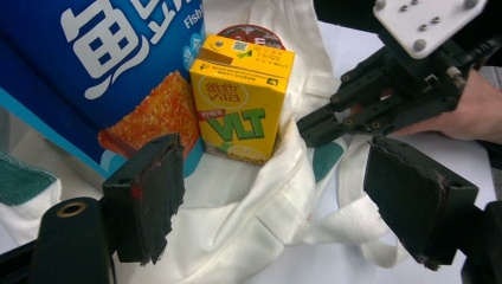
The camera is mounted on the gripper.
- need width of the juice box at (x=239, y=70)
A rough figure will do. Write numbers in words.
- Sixty-one millimetres.
